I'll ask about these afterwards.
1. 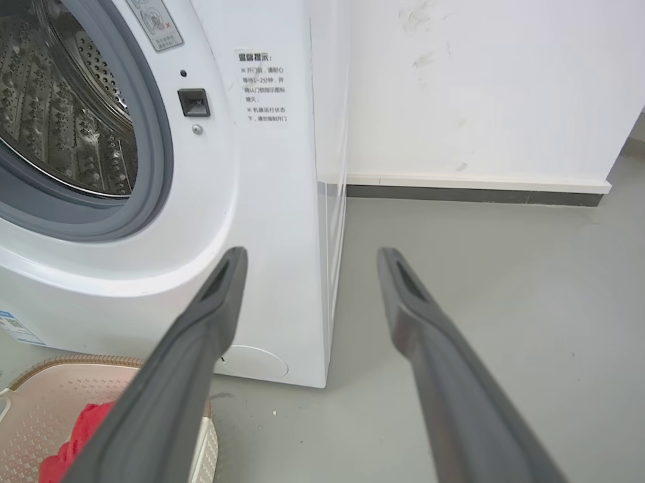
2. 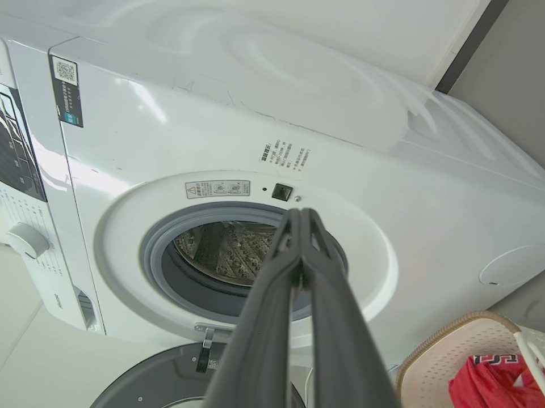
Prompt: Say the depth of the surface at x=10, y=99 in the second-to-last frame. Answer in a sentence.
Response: The surface at x=10, y=99 in the second-to-last frame sits 49.1 centimetres from the camera.

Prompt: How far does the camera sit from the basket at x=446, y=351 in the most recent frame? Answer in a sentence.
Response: The camera sees the basket at x=446, y=351 in the most recent frame at a depth of 47.2 centimetres.

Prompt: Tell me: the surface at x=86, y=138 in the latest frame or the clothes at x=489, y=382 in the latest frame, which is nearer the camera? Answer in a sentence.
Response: The surface at x=86, y=138 in the latest frame and the clothes at x=489, y=382 in the latest frame differ in depth, and the closer of them is the surface at x=86, y=138 in the latest frame.

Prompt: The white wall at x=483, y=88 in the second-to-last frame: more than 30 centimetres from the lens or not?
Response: yes

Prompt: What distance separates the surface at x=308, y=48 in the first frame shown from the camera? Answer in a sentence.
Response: Measured from the camera, the surface at x=308, y=48 in the first frame shown is 21.3 centimetres away.

